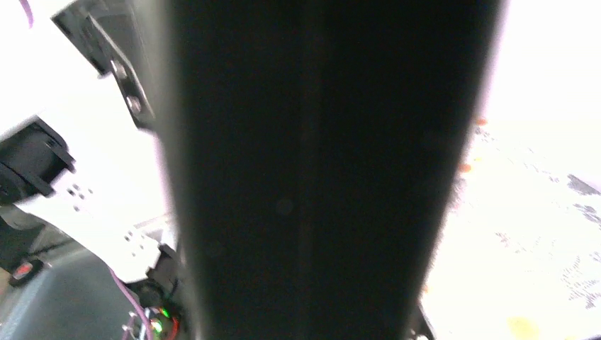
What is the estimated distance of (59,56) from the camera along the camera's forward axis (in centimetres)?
26.1

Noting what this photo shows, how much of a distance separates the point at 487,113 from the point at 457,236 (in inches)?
14.72

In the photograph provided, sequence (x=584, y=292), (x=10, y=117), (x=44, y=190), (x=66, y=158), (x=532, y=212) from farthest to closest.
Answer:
1. (x=532, y=212)
2. (x=584, y=292)
3. (x=66, y=158)
4. (x=44, y=190)
5. (x=10, y=117)

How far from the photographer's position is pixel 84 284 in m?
0.73

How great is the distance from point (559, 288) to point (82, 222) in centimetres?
67.9

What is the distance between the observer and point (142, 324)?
0.56 meters

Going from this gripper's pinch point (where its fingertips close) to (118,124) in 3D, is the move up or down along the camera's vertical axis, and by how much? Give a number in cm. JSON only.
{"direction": "up", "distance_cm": 14.4}

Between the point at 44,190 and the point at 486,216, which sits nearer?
the point at 44,190

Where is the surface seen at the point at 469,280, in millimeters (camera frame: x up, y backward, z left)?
(-170, -478, -266)

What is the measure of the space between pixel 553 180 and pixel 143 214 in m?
0.96

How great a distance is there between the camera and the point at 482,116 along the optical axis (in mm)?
764

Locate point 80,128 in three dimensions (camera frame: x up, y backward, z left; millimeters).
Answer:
(99, -675, 496)

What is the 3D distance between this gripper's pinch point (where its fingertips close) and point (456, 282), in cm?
47.9

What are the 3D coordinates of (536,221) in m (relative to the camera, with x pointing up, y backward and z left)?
(-0.084, -0.517, -0.403)

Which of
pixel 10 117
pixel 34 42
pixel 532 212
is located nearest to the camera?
pixel 34 42

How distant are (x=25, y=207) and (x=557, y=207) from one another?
79.9 cm

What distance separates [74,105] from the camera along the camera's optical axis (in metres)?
0.65

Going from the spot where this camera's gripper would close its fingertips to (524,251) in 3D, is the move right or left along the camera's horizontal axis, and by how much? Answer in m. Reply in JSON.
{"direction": "right", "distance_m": 0.357}

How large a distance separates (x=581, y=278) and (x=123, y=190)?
935 mm

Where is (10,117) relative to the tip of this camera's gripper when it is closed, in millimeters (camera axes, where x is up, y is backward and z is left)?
(89, -204, 291)

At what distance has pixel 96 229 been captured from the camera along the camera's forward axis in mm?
428

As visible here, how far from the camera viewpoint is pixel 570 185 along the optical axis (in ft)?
1.80

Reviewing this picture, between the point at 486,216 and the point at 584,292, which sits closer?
the point at 584,292

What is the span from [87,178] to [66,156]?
0.04 meters

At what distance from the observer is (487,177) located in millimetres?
618

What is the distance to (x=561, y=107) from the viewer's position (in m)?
0.55

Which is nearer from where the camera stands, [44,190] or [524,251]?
[44,190]
